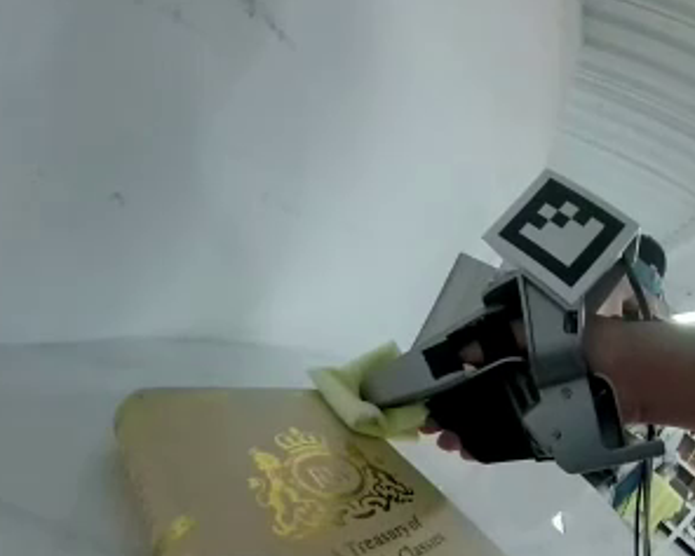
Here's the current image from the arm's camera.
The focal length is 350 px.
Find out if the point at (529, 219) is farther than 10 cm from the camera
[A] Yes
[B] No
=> [A]
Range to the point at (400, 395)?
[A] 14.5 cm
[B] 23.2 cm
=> [B]
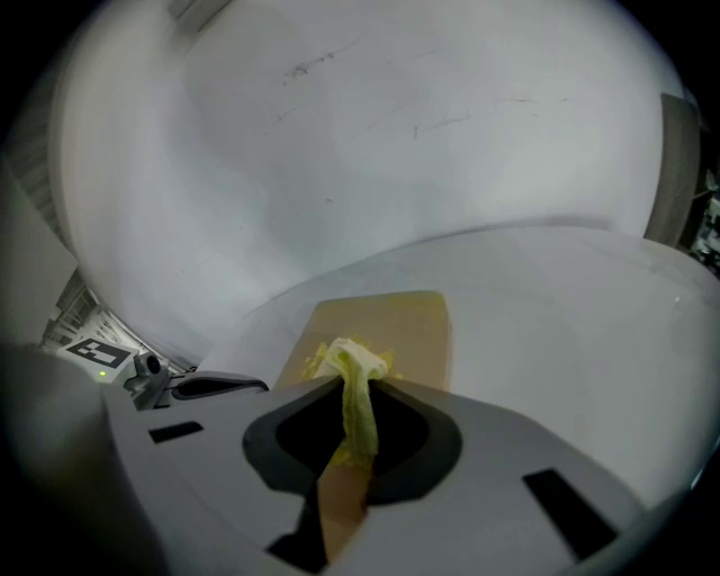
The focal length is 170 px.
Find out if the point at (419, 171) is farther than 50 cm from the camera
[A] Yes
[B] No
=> [B]
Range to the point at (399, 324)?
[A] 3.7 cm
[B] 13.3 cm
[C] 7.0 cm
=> [B]
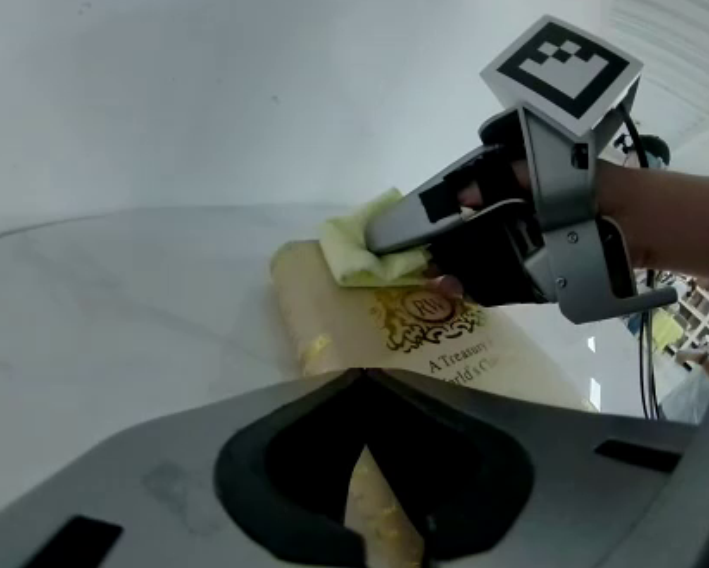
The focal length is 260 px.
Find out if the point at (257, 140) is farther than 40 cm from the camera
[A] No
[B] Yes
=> [A]
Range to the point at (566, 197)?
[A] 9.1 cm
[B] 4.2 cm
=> [A]
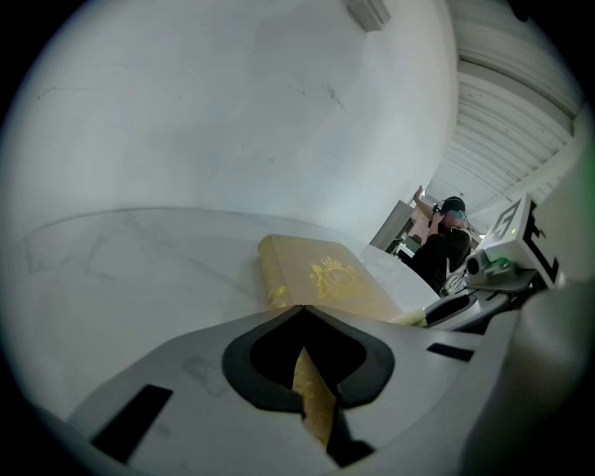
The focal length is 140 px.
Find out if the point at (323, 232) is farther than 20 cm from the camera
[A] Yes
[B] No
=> [A]
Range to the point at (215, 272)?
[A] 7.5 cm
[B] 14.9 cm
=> [B]
